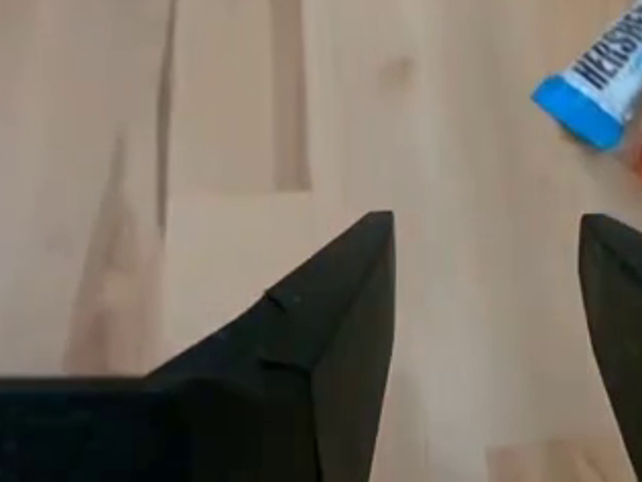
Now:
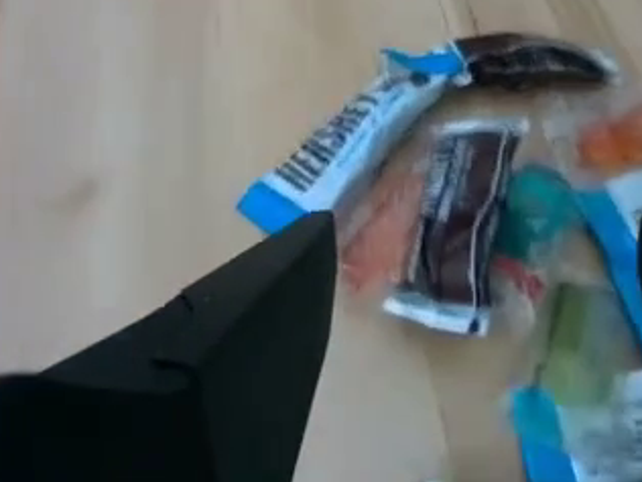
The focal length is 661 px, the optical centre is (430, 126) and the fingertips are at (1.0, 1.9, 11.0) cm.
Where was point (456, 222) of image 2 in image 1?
out of view
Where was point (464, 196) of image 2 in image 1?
out of view
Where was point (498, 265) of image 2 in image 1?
out of view
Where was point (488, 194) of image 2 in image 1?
out of view
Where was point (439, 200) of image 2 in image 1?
out of view
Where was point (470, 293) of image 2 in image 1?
out of view
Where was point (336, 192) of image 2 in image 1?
[628, 94]
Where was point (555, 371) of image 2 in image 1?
out of view
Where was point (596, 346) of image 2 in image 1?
out of view
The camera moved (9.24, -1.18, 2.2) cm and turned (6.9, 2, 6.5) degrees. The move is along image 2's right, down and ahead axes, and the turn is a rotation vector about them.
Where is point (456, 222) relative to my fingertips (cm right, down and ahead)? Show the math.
Same point in image 1: out of view, so can't triangulate
Depth ≈ 20.0 cm
Right of the camera = (x - centre x) · depth / focal length = (456 - 430) · 20.0 / 661 = 0.8 cm
Down from the camera = (y - centre y) · depth / focal length = (222 - 126) · 20.0 / 661 = 2.9 cm
Offset = (right, down, depth) - fingertips = (0.8, 2.9, 20.0) - (1.0, 1.9, 11.0) = (-0.2, 1.0, 9.0) cm
Would closing now pinch that exact spot? no
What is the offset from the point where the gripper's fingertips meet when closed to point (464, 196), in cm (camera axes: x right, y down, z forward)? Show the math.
Same point in image 1: out of view, so can't triangulate
Depth ≈ 20.4 cm
Right of the camera = (x - centre x) · depth / focal length = (464 - 430) · 20.4 / 661 = 1.0 cm
Down from the camera = (y - centre y) · depth / focal length = (196 - 126) · 20.4 / 661 = 2.2 cm
Offset = (right, down, depth) - fingertips = (1.0, 2.2, 20.4) - (1.0, 1.9, 11.0) = (0.0, 0.3, 9.4) cm
Would closing now pinch that exact spot? no
